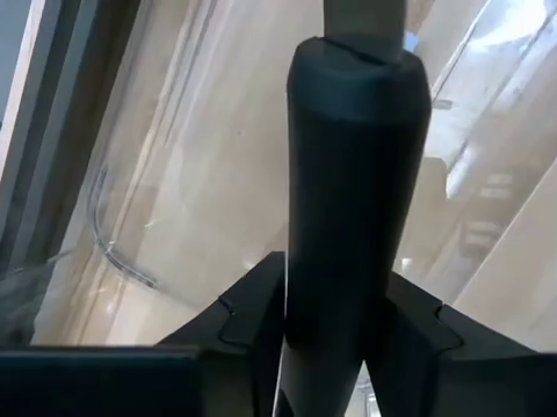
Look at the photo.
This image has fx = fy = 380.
Query: How far is the utensil @ x=353, y=209 away from pixel x=95, y=248? Reply in plain English.
Result: Around 15.1 centimetres, point to point.
Query: Say whether the utensil @ x=353, y=209 is located less than 3 centimetres from the camera that shot this. (yes/no)
Result: no
Query: closest to cam between pixel x=161, y=366 and pixel x=164, y=66? Reply in plain English.
Result: Pixel x=161, y=366 is closer.
Query: For the log: distance between pixel x=164, y=66 and pixel x=335, y=304? Reply in plain English.
Result: About 11.7 centimetres, straight-line.
Query: what's the real distance pixel x=192, y=214 to pixel x=161, y=366
Reply in plain English.
Result: The distance is about 12.4 centimetres.
Query: Tell me which of pixel x=333, y=287 and pixel x=124, y=136 is more distant from the lens. Reply in plain English.
Result: Pixel x=124, y=136 is deeper.
Query: What is the depth separation between pixel x=335, y=304 and pixel x=192, y=214, the farther of the two? Reply in plain English.
Result: By about 8.9 centimetres.
Query: What distance separates pixel x=124, y=136 from pixel x=333, y=287? Reply in plain English.
Result: Somewhere around 12.3 centimetres.
